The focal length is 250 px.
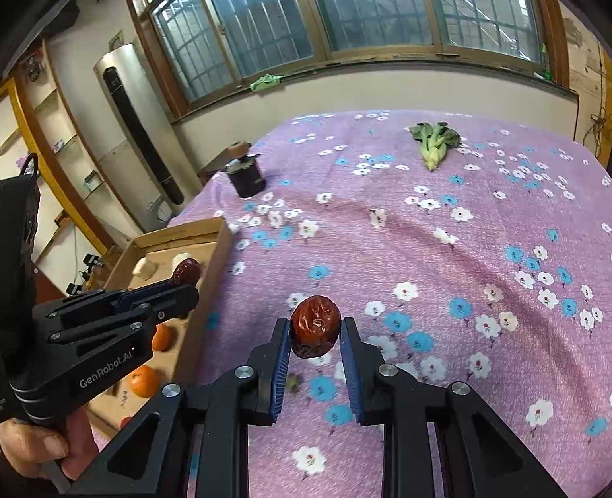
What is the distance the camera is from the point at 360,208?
277mm

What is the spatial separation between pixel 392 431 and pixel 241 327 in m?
0.201

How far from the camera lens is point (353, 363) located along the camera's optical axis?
86 mm

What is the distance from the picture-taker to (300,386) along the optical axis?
17.2 cm

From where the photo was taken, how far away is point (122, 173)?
1562 millimetres

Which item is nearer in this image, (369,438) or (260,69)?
(369,438)

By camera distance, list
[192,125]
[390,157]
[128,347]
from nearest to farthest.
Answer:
[128,347]
[390,157]
[192,125]

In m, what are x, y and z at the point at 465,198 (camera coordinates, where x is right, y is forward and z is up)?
(0.204, 0.262, 0.068)

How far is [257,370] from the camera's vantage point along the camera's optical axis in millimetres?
77

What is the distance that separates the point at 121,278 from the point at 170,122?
1.881 m

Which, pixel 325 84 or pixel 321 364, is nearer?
pixel 321 364

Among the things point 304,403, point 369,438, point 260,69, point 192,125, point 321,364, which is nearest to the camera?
point 369,438

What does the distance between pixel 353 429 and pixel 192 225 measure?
313 millimetres

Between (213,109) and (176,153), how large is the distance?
0.473 m

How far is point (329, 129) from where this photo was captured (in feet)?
1.763

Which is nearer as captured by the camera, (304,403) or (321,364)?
(304,403)

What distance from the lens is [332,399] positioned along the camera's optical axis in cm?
15.9

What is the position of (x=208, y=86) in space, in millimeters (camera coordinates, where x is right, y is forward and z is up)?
(-806, 1568, 1341)

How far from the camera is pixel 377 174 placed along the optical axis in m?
0.344

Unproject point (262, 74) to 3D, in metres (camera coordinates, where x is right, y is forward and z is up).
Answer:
(-0.289, 1.285, 1.142)

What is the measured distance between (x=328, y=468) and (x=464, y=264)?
20.4cm

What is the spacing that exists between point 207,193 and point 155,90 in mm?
1790

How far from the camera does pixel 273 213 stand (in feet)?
1.062
